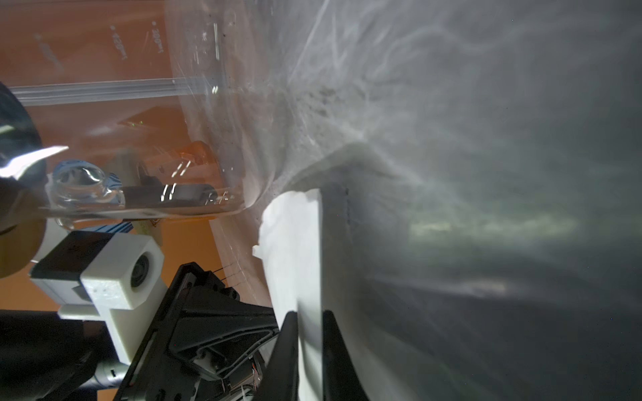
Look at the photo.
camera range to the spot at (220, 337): 160mm
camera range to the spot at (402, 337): 72mm
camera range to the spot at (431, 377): 65mm
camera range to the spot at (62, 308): 128mm
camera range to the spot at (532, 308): 40mm
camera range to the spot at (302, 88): 81mm
